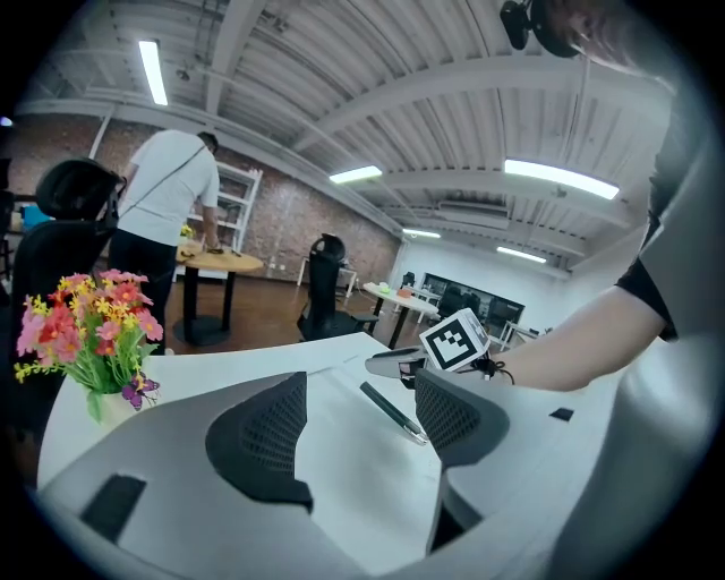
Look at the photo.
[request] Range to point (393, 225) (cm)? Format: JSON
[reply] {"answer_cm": 547.3}
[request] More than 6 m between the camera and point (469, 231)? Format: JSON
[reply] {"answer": false}
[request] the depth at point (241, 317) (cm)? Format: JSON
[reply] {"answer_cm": 186.3}
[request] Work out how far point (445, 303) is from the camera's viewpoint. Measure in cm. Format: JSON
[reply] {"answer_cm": 411.0}
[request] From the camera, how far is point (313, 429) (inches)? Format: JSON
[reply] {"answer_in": 9.0}
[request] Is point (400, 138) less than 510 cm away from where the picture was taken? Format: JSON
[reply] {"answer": true}
